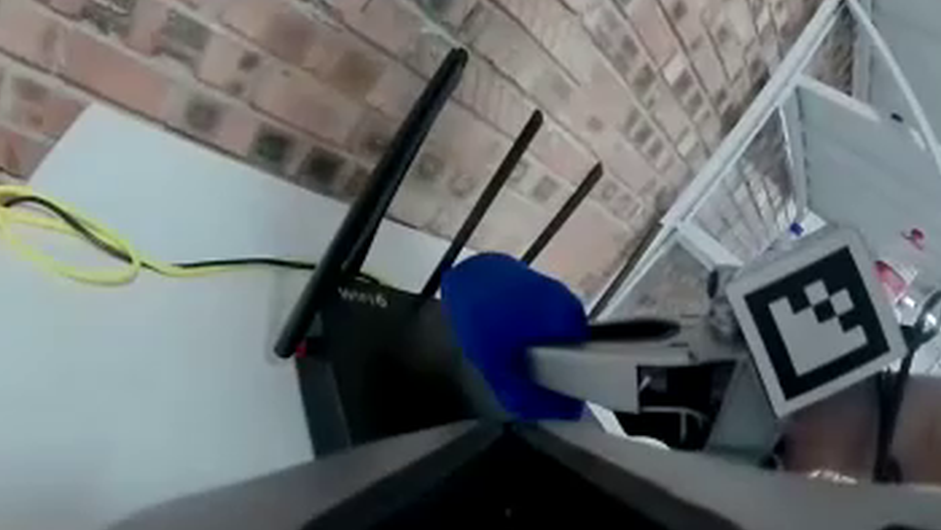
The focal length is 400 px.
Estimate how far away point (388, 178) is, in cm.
20.8
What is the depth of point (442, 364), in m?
0.288
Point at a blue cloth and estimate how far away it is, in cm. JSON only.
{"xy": [501, 305], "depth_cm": 24.7}
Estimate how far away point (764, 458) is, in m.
0.157
